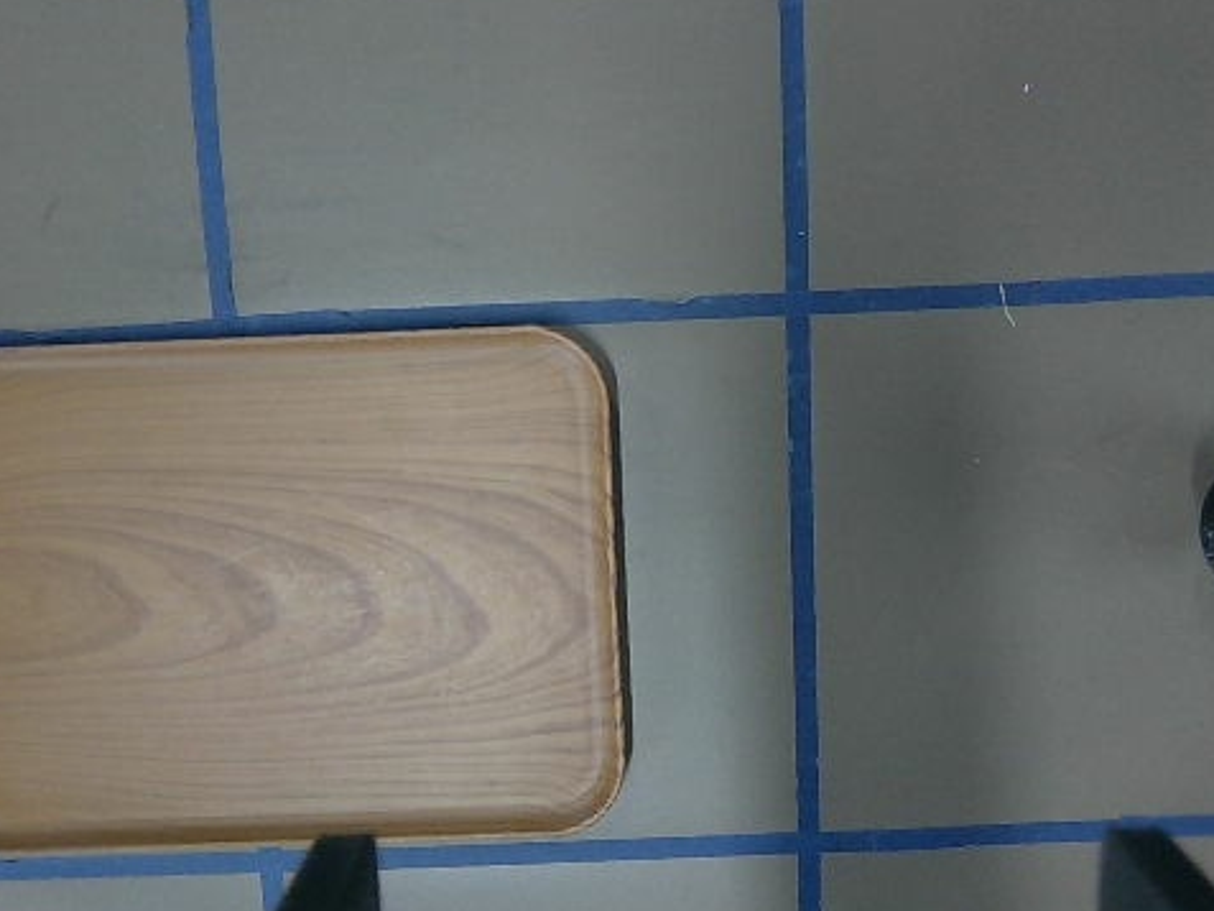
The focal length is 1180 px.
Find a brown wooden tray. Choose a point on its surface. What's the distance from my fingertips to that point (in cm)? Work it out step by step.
Where the fingertips would meet: pixel (730, 860), depth: about 16.0 cm
Brown wooden tray: pixel (261, 590), depth: about 51.4 cm
Ahead = object depth - fingertip depth = 51.4 - 16.0 = 35.4 cm
Right of the fingertips: about -17.7 cm
Down from the fingertips: about 1.0 cm
Straight-line distance = sqrt(ahead^2 + right^2 + down^2) = sqrt(35.4^2 + (-17.7)^2 + 1.0^2) = 39.6 cm
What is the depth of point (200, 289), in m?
0.499
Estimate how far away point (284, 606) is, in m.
0.515
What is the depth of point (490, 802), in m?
0.525
